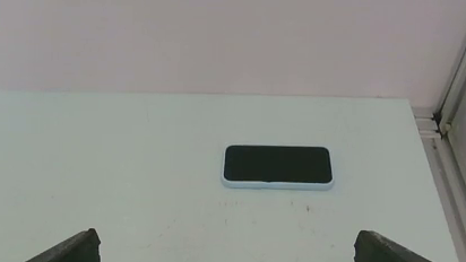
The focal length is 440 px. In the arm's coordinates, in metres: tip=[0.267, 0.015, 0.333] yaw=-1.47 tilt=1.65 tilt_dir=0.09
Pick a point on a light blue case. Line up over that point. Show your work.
Light blue case: at (277, 185)
Where the gripper would land: below the image
Offset right in the image ~ 0.053 m
Offset up in the image ~ 0.316 m
Image right, in the arm's axes = (cos(yaw), sin(yaw)) = (cos(-1.47), sin(-1.47)) = (0.101, -0.995)
Image up, in the arm's axes = (-sin(yaw), cos(yaw)) = (0.995, 0.101)
Move = offset right * image right + offset up * image up = 0.053 * (0.101, -0.995) + 0.316 * (0.995, 0.101) = (0.320, -0.021) m
New position = tip + move = (0.267, 0.015) + (0.320, -0.021) = (0.587, -0.006) m
Length of the move = sqrt(0.320**2 + (-0.021)**2) = 0.321 m
Lined up to begin with (within 0.02 m)? 0.321 >= 0.02, so no
